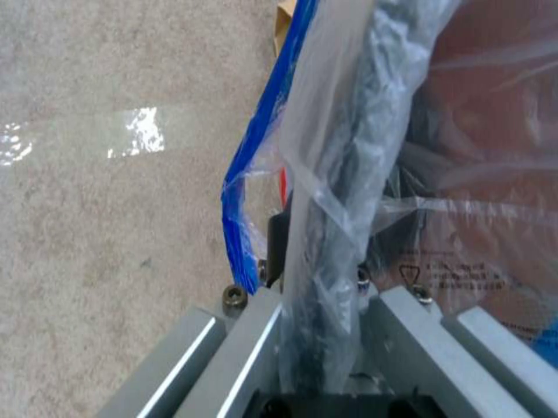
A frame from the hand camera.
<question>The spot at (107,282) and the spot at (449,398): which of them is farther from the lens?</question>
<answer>The spot at (107,282)</answer>
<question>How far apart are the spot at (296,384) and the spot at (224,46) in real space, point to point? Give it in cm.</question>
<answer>36.8 centimeters</answer>
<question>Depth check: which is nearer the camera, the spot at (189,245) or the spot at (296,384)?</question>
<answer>The spot at (296,384)</answer>
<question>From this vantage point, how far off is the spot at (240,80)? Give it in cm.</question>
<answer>39.1 centimeters</answer>
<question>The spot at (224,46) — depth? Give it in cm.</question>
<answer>38.3 centimeters</answer>
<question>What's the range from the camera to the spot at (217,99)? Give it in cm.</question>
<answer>38.6 centimeters</answer>
